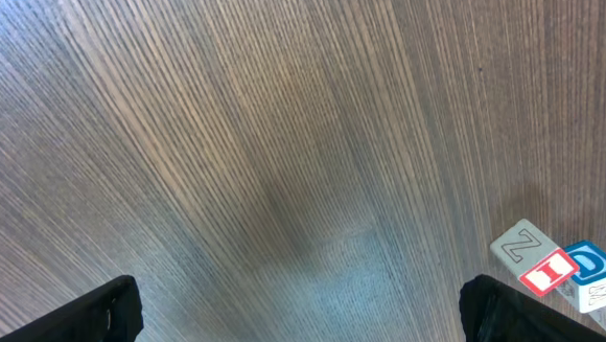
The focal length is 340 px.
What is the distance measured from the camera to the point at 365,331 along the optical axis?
25.3cm

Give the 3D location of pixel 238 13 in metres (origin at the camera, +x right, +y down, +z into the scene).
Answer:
(-0.028, -0.068, 0.146)

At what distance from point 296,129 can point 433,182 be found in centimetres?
8.8

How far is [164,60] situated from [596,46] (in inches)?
8.37

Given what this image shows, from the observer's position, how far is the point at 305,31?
0.152 metres

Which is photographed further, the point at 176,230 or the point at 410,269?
the point at 410,269

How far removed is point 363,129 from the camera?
177mm

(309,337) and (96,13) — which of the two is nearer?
(96,13)

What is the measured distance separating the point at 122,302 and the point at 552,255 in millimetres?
222

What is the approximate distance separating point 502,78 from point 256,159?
13.3cm

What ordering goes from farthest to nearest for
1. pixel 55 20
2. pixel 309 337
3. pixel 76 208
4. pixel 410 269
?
pixel 309 337
pixel 410 269
pixel 76 208
pixel 55 20

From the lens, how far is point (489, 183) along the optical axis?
202 millimetres

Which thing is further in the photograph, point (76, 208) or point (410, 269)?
point (410, 269)

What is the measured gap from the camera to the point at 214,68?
0.508 feet

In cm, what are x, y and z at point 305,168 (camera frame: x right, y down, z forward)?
(0.1, -0.1, 18.4)

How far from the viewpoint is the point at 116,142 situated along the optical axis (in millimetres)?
165

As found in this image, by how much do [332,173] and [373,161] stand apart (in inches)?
0.92

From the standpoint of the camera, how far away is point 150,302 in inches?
8.46

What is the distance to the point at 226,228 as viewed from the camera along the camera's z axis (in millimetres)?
195

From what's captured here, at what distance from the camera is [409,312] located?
24.9cm

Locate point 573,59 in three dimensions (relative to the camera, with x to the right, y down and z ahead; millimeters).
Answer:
(139, -58, 171)

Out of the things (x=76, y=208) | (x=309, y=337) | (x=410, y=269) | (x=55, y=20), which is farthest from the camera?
(x=309, y=337)

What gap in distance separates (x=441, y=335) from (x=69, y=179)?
10.93 inches
